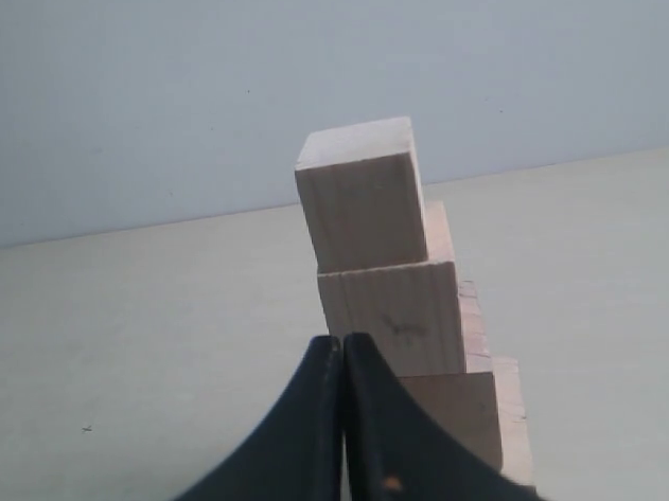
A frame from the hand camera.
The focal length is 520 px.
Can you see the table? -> Yep
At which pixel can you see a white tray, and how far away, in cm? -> Not in view
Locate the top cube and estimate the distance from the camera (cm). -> x=362, y=197, 17 centimetres
